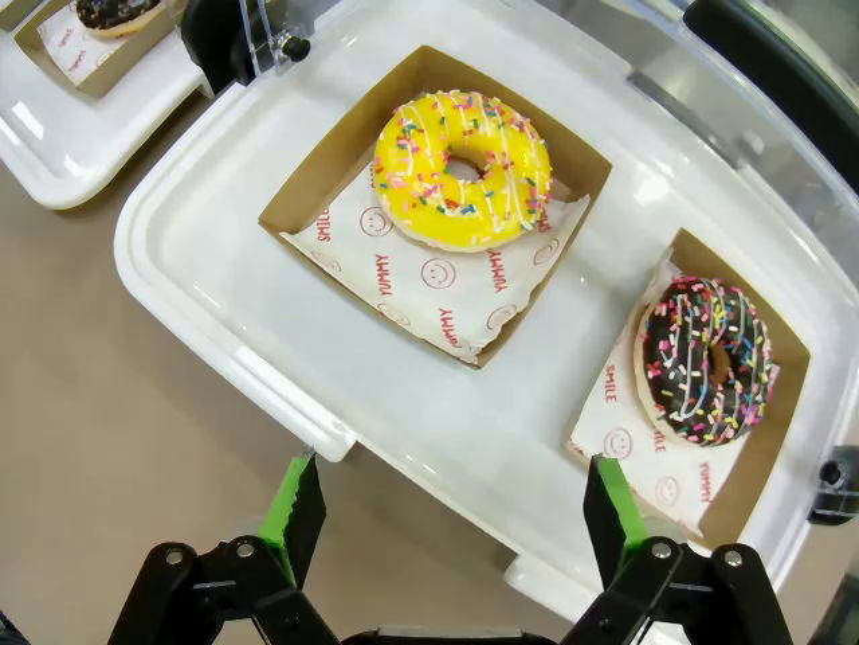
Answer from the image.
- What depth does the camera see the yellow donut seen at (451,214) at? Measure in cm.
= 22.9
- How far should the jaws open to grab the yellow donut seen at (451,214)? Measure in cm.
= 9.0
